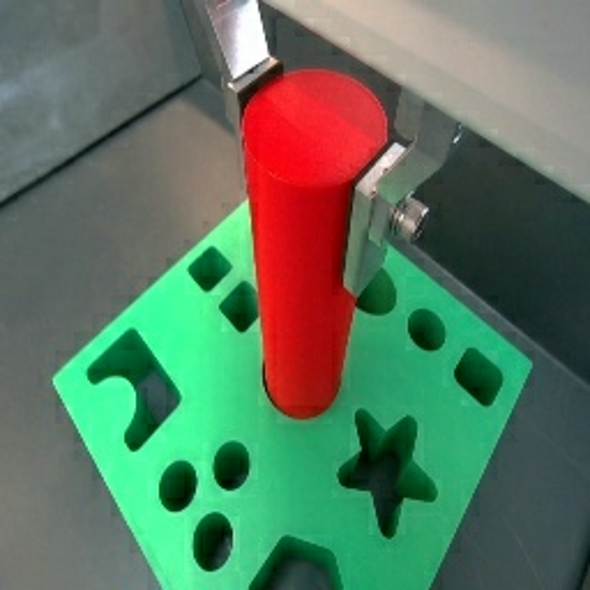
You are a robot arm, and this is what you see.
**Question:** Compute the depth of the spot at 123,545 in camera coordinates.
(A) 111 mm
(B) 488 mm
(C) 233 mm
(D) 1023 mm
**Answer:** C

**Question:** What's the as-the-crow-flies distance from the spot at 388,501 to the spot at 155,420?
(A) 170 mm
(B) 80 mm
(C) 780 mm
(D) 364 mm
**Answer:** A

**Question:** between the spot at 362,245 and the spot at 268,381 which is further from camera
(A) the spot at 268,381
(B) the spot at 362,245
**Answer:** A

**Question:** Measure how much further back the spot at 93,277 is relative to the spot at 155,420.
(A) 43 mm
(B) 70 mm
**Answer:** B

